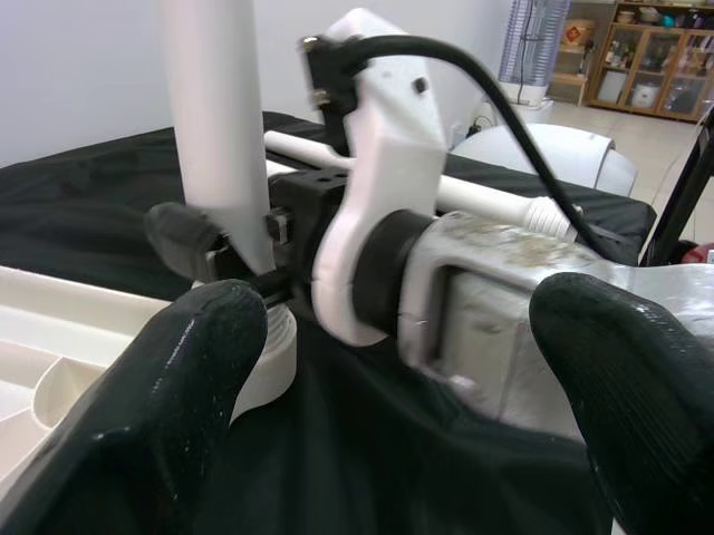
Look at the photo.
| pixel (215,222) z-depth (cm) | 20.5 |
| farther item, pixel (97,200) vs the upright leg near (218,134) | pixel (97,200) |
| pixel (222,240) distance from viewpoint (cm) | 19.3 |
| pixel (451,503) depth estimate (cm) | 22.6 |
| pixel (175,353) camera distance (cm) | 6.6 |
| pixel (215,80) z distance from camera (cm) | 19.1 |
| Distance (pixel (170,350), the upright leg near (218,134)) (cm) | 15.2 |
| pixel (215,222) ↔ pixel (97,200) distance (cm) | 37.2 |
